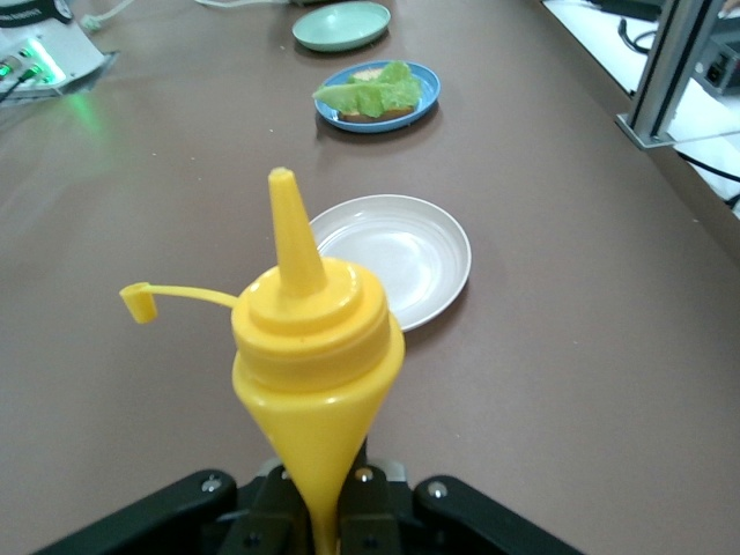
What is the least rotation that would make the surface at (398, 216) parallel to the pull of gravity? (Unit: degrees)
66
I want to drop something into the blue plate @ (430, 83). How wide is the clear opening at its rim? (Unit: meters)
0.188
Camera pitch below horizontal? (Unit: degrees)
49
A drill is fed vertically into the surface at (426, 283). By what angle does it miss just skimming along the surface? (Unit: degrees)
85
